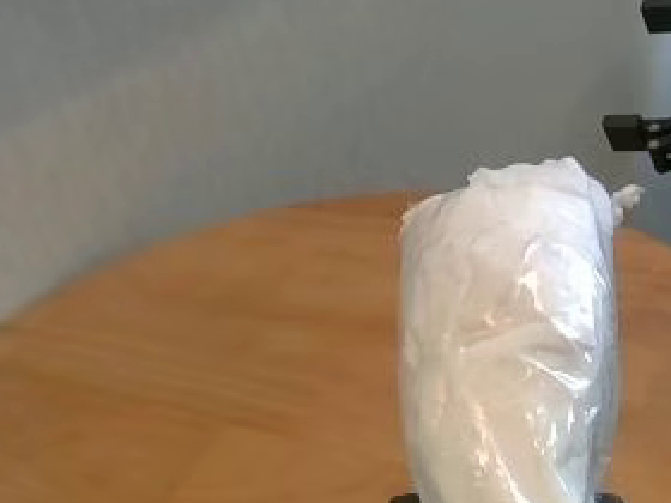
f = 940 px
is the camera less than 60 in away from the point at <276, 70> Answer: yes
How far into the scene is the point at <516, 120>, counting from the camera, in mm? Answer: 1045 mm
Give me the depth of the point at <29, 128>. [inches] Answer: 26.2 in
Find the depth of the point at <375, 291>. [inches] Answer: 23.5 in
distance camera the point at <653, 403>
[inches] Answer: 17.9 in
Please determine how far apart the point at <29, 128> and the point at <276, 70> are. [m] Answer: 0.215 m
